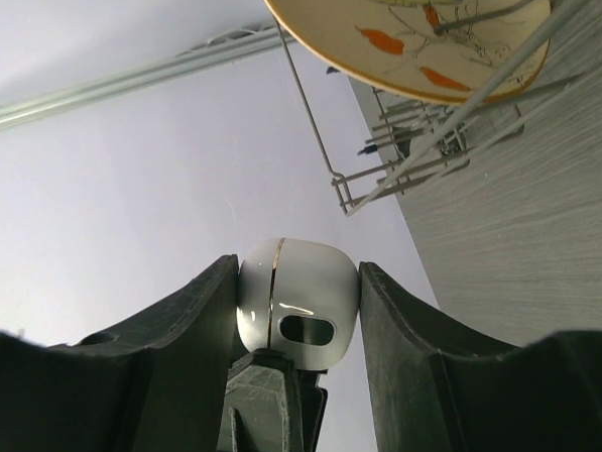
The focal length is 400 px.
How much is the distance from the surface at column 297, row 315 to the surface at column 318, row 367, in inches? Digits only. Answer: 1.0
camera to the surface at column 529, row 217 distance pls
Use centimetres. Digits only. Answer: 38.9
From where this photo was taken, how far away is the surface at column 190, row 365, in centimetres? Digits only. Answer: 8.2
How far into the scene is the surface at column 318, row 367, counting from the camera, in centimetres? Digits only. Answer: 14.7
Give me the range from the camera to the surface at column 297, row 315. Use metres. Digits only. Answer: 0.135
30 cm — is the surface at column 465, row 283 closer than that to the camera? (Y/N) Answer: N
